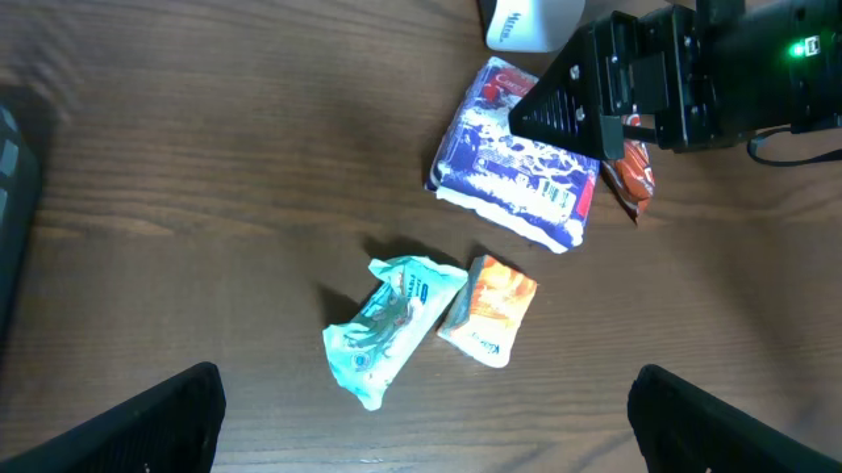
Question: What distance is the snack packet @ 480,326 from the camera at? Give it in centimeters.
Answer: 31.8 centimetres

Question: Depth reading at the teal packet @ 370,343? Give it in centimeters.
Answer: 29.5 centimetres

Question: lateral offset of the snack packet @ 480,326 from the gripper fingers? Give it in centimeters.
Answer: Right by 4.2 centimetres

Question: How much lateral travel brings the tool tip in line with the teal packet @ 370,343? Give it in centimeters.
Answer: Left by 3.7 centimetres

